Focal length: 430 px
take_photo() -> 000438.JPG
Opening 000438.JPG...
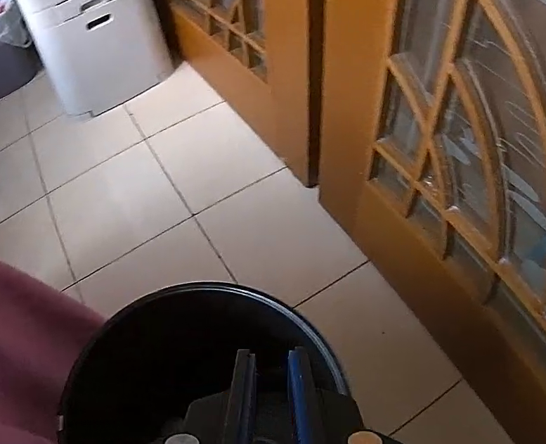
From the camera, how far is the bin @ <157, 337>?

The camera is 0.343 m from the bin @ <157, 337>.

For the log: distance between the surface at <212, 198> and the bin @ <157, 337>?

It's about 0.616 m.

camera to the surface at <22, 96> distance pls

1.250 m or so.

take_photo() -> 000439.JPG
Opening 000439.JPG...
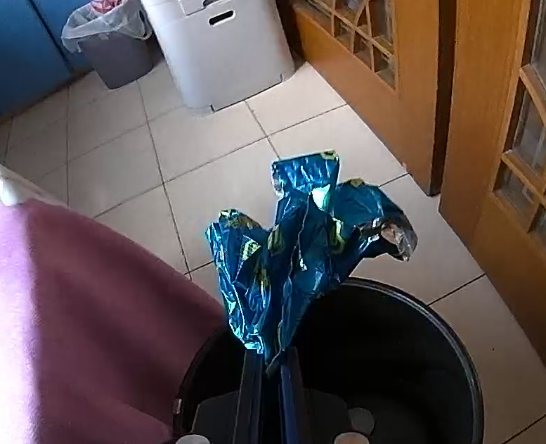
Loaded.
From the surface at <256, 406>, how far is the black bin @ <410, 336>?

Approximately 0.254 m.

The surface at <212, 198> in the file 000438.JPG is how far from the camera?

The depth is 0.940 m.

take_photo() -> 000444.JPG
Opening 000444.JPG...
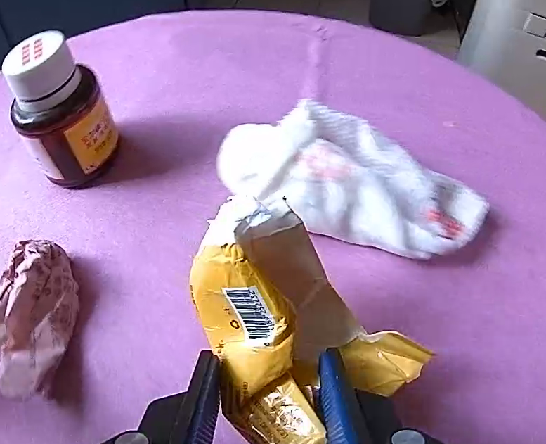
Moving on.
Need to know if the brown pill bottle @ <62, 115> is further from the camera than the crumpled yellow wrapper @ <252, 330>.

yes

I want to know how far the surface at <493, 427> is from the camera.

0.128 m, roughly.

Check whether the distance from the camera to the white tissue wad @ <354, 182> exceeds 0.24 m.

no

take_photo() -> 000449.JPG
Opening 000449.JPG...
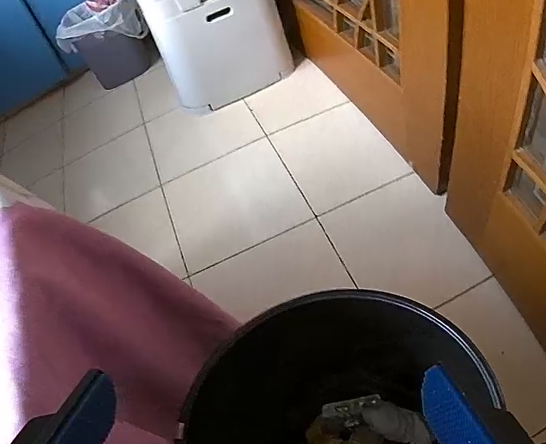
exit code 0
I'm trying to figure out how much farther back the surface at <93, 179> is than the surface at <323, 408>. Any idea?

by 0.717 m

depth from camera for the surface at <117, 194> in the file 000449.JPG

I'd estimate 1.091 m.

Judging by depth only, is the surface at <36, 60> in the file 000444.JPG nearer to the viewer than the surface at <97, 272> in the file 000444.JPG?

yes

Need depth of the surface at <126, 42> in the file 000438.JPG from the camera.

About 1.037 m from the camera.

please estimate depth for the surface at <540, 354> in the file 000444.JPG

About 0.141 m.

